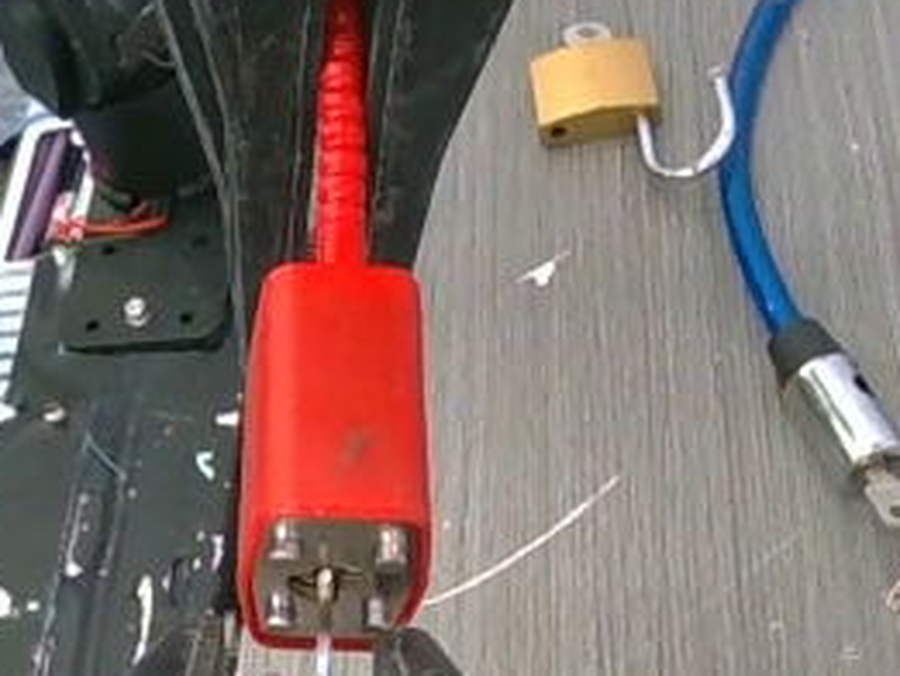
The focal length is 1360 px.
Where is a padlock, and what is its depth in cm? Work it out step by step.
Pixel: (591, 81)
Endpoints: (532, 90), (652, 73)
Size in pixels = √((652 - 532)² + (90 - 73)²) = 121 px
Real size ≈ 4.7 cm
Depth = focal length · real size / size in pixels = 1360 · 4.7 / 121 = 52.8 cm
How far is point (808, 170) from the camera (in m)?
0.51
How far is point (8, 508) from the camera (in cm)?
51.5
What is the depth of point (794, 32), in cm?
55.0
